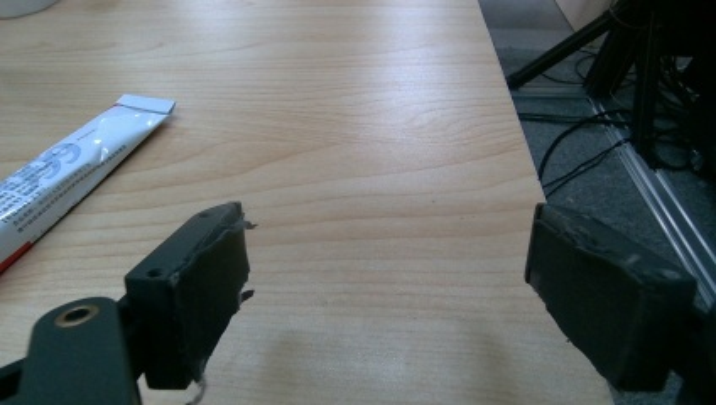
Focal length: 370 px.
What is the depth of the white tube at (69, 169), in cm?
15.7
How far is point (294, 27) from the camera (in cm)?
25.0
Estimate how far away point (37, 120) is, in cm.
19.2
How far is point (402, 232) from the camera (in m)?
0.14
